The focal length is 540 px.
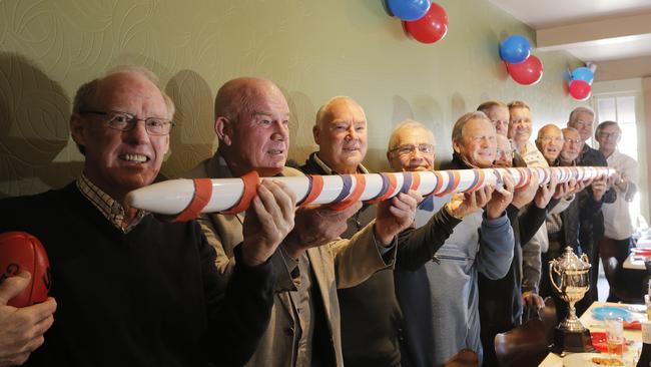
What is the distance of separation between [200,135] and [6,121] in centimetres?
64

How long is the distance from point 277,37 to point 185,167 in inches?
28.3

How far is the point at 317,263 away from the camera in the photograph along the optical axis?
138 centimetres

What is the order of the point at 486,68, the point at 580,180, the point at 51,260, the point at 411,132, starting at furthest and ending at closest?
the point at 486,68
the point at 580,180
the point at 411,132
the point at 51,260

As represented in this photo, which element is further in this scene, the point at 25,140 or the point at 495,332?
the point at 495,332

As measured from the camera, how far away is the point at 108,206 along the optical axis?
3.32 feet

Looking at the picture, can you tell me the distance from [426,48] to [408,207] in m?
2.20

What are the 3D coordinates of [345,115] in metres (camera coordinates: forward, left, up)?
(1.95, -0.07, 0.24)

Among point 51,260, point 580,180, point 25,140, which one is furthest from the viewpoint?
point 580,180

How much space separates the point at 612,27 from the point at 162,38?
4384 mm

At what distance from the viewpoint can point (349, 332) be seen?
168 centimetres

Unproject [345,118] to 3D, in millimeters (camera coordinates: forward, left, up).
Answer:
(1938, -70, 231)

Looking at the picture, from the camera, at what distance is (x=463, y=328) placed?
78.2 inches

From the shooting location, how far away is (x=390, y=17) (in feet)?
9.63

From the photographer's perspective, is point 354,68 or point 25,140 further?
point 354,68

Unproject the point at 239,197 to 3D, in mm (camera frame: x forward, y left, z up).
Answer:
(874, 138, -22)

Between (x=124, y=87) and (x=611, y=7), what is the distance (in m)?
4.50

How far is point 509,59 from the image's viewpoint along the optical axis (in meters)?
4.22

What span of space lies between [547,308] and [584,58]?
211 inches

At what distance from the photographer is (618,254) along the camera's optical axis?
4.16 metres

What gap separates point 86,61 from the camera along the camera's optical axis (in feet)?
4.70

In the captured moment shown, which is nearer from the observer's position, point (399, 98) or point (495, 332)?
point (495, 332)

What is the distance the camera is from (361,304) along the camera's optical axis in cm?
170
